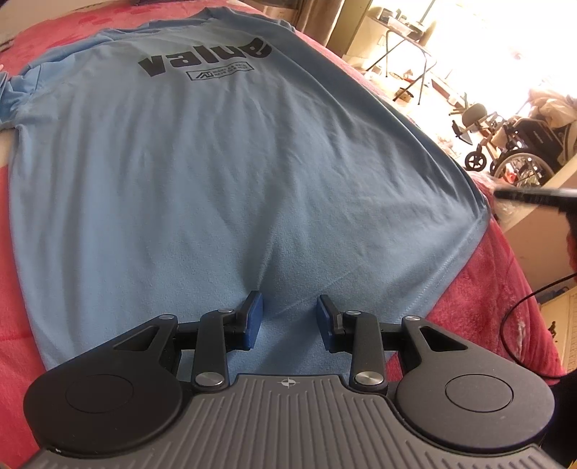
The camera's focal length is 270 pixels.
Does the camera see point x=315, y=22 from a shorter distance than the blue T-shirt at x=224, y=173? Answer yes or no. no
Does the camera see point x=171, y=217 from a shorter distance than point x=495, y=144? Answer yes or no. yes
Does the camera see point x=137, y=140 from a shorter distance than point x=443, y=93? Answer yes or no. yes
